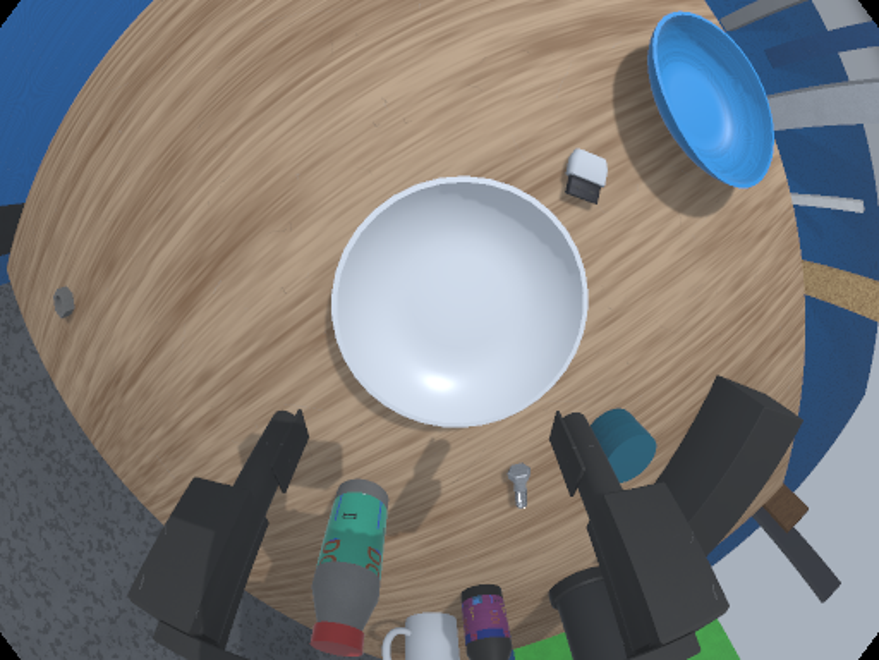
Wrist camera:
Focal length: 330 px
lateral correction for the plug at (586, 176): Right
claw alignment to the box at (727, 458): Right 24.3 centimeters, down 9.8 centimeters
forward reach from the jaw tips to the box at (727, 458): 3.8 centimeters
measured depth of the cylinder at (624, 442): 19.3 centimeters
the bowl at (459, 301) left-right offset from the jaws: Right 1.6 centimeters
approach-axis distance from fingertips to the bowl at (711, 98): 12.2 centimeters
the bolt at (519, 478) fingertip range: 15.0 centimeters
